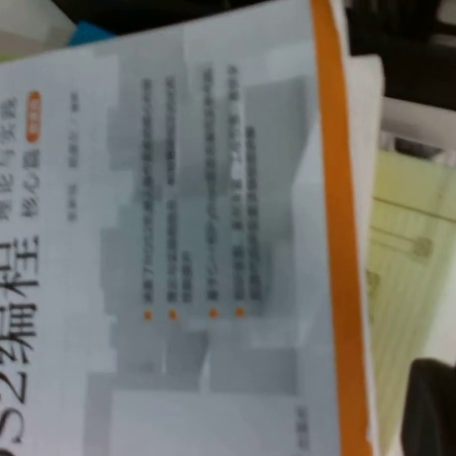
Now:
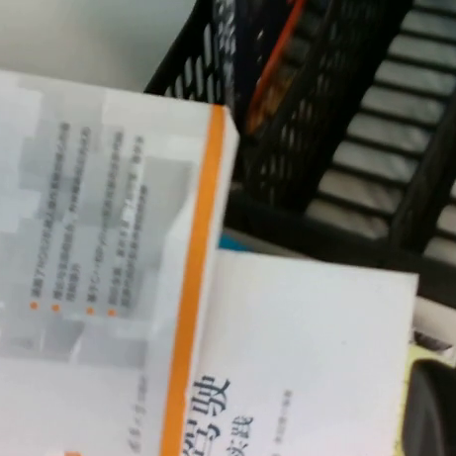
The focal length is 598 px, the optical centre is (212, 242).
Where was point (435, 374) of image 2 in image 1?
on the gripper
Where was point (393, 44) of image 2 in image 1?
out of view
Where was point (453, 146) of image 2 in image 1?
out of view
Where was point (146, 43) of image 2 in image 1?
out of view
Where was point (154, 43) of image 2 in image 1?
out of view
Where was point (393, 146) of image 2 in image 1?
out of view
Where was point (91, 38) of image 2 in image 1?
out of view
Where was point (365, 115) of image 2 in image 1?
out of view
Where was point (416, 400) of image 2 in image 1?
on the gripper
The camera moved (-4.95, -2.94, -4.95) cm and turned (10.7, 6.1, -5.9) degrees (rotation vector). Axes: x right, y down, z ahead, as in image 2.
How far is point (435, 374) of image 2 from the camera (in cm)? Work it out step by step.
In image 1: it moves with the camera, so can't triangulate
Depth by eye ≈ 10.7 cm
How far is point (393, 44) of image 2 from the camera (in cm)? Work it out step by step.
In image 1: out of view, so can't triangulate
Depth by eye ≈ 45.5 cm
